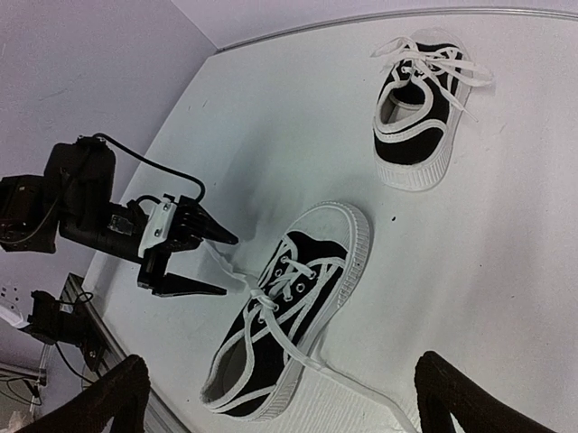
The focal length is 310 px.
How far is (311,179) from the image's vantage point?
38.9cm

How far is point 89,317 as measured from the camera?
0.537 meters

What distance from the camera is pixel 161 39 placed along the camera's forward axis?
0.707 meters

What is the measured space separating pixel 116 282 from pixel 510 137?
0.682m

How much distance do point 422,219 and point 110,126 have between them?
710 mm

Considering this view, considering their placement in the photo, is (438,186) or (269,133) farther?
(269,133)

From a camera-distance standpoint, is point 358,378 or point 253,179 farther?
point 253,179

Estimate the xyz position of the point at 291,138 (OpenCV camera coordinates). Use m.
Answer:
(0.013, -0.115, 0.442)

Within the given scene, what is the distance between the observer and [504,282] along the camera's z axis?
0.219 meters

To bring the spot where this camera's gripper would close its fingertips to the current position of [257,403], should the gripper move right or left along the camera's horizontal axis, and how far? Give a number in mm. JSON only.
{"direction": "left", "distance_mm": 25}

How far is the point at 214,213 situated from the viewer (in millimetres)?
467

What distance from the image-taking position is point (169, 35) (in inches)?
28.44

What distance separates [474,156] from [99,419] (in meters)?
0.352

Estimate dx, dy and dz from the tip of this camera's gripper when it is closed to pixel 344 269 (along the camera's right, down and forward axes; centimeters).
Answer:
(5.4, -0.4, 18.2)

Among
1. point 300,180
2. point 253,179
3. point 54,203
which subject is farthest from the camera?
point 253,179

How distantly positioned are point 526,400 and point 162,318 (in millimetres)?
467

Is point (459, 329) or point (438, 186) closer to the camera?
point (459, 329)

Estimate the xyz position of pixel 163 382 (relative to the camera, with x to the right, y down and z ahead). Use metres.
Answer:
(-0.169, 0.235, 0.380)

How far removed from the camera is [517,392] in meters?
0.174

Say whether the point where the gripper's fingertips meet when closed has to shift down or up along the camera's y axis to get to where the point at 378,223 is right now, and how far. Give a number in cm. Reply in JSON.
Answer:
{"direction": "up", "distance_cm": 4.5}

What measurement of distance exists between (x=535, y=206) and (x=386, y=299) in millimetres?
171

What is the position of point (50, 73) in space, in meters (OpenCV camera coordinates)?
(-0.528, -0.328, 0.519)

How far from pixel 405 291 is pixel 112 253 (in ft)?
1.003

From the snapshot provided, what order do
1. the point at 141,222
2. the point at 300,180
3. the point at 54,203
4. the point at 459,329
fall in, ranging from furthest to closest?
the point at 300,180
the point at 141,222
the point at 54,203
the point at 459,329

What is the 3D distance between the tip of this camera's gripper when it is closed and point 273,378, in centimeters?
18.3

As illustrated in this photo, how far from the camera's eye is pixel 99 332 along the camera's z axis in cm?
50.3

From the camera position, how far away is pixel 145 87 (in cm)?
71.1
